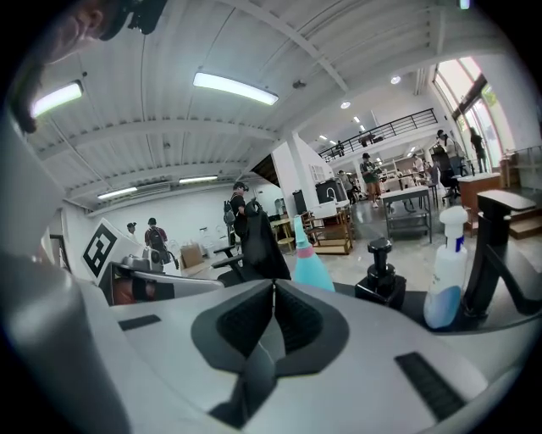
Prompt: Is point column 361, row 241 nearer the camera than point column 186, row 130, or is it the reverse? Answer in a sentence.
Response: Between point column 361, row 241 and point column 186, row 130, the one that comes first in depth is point column 186, row 130.

Prompt: Can you tell me which is farther away, point column 190, row 255 or point column 301, row 109? Answer in a sentence.
Response: Measured from the camera, the farther of point column 190, row 255 and point column 301, row 109 is point column 190, row 255.

Prompt: What's the depth to point column 207, row 159? I need it in centimeters. Answer in a sentence.
Response: From the lens, point column 207, row 159 is about 324 centimeters away.

Prompt: Give me the range from the camera to point column 218, row 145. I need it in centimeters. Answer in a sentence.
Response: The distance from the camera to point column 218, row 145 is 278 centimeters.

